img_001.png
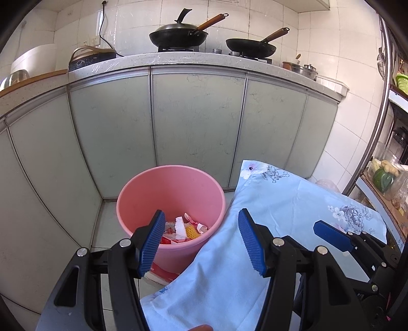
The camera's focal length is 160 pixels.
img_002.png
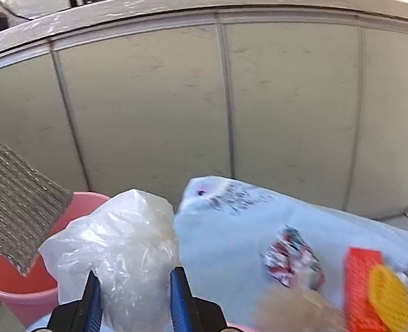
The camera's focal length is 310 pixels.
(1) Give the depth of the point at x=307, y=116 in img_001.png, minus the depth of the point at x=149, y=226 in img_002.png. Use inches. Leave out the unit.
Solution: 24.2
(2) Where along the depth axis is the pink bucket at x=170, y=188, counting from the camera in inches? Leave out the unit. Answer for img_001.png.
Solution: 16.4
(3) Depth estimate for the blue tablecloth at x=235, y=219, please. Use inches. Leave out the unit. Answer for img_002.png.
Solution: 15.6
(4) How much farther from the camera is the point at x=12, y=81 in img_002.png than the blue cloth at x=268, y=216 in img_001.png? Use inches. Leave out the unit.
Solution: 14.0
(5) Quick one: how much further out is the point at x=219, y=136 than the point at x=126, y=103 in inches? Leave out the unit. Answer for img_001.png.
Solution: 7.5
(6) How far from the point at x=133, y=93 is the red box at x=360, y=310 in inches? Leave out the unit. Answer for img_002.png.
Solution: 25.6
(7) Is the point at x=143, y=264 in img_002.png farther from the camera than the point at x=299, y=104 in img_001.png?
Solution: Nope
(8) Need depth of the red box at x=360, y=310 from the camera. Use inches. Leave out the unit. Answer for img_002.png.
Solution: 9.3
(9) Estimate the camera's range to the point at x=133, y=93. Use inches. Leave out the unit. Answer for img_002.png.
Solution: 28.4
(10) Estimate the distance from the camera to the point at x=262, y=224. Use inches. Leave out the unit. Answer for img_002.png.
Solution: 15.1
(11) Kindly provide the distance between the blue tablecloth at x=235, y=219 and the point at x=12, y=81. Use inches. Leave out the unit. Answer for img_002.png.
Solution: 25.1
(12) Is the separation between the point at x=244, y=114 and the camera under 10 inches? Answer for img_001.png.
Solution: Nope
